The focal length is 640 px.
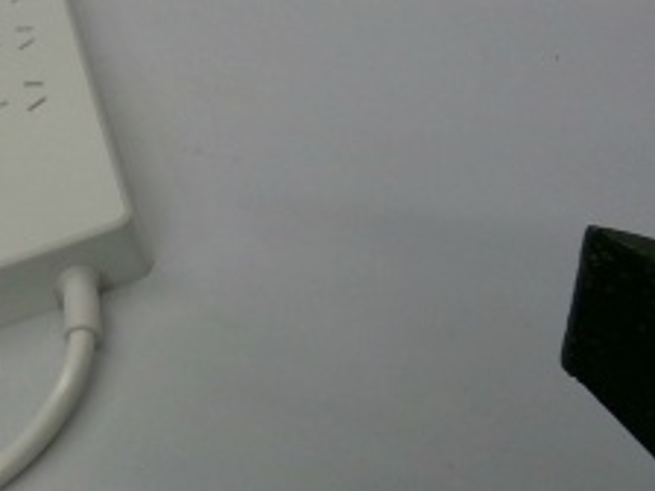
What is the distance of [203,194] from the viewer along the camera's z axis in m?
0.210

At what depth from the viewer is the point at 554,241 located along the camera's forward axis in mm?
192

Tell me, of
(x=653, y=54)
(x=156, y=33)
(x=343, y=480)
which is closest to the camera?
(x=343, y=480)

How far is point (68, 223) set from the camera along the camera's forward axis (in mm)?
171

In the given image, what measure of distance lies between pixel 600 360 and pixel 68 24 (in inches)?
8.98

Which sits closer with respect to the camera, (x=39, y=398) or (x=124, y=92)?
(x=39, y=398)

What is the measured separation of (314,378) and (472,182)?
84 mm

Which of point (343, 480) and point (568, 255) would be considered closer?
point (343, 480)

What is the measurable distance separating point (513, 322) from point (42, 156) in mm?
146

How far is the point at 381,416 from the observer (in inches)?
6.29

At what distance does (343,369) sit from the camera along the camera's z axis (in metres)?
0.168

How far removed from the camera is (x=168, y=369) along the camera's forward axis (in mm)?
169

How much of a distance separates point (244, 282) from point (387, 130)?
0.079m

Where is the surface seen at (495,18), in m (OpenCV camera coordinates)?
(0.067, -0.092, 0.267)

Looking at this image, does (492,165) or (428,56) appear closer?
(492,165)

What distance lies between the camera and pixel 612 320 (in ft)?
0.307

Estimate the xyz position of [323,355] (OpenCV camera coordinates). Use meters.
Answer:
(-0.002, 0.029, 0.171)

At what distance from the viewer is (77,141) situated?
0.634 ft

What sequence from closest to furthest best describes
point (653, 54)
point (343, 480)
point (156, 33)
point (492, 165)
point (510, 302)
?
1. point (343, 480)
2. point (510, 302)
3. point (492, 165)
4. point (653, 54)
5. point (156, 33)

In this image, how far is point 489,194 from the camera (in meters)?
0.205

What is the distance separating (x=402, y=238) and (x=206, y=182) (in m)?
0.068

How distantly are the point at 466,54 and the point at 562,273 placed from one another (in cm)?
10.6

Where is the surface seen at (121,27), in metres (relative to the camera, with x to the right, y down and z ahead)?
(-0.097, -0.103, 0.283)
